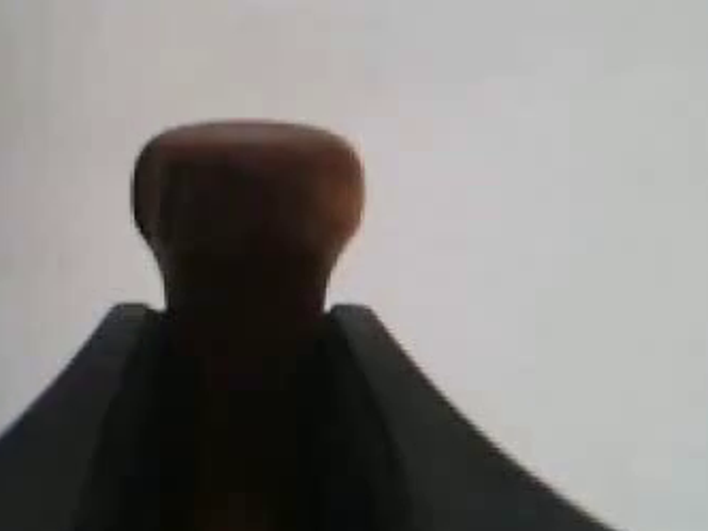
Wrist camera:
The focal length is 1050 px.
Q1. Distance of the point at 427,517 from the lens?
A) 7.6 cm
B) 5.2 cm
A1. A

Q2. How far into the scene is the point at 150,11, counting from the camera?
A) 41.1 cm
B) 5.8 cm
C) 21.4 cm
D) 11.2 cm
A2. C

Q3. Along the viewing direction, how far away is the point at 192,529?
A) 4.1 cm
B) 7.3 cm
A3. B

Q4. Judging by depth only, is the point at 500,529 nearer to the viewer than the point at 574,446?
A) No
B) Yes
A4. B

Q5. Please tell me the depth of the point at 491,124 as seen from the camera.
A) 16.4 cm
B) 25.4 cm
C) 61.2 cm
D) 39.4 cm
A5. B

Q6. I'd like the distance from the camera to the point at 47,468.
A) 15.9 cm
B) 7.9 cm
C) 31.8 cm
D) 63.8 cm
A6. B

